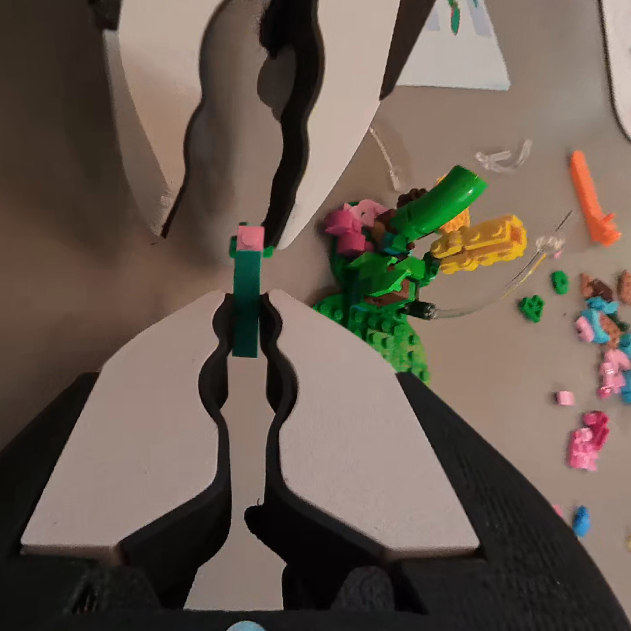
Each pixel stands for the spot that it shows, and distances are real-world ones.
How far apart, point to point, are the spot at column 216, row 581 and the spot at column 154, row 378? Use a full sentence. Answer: Taking depth into account, the spot at column 216, row 581 and the spot at column 154, row 378 are 10.3 centimetres apart.
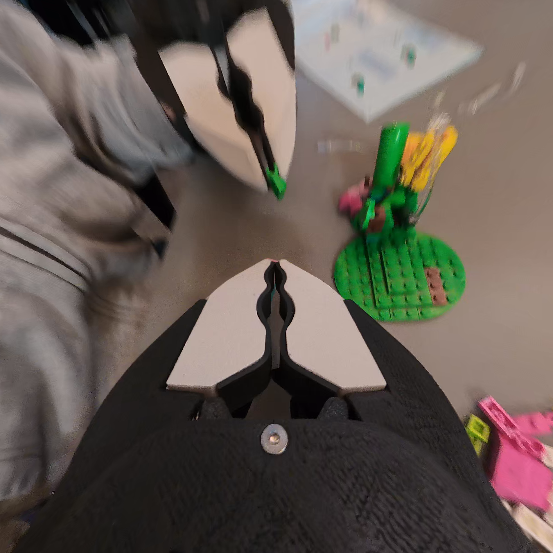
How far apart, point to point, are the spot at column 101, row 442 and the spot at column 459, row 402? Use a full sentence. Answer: Taking depth into account, the spot at column 101, row 442 and the spot at column 459, row 402 are 16.0 centimetres apart.
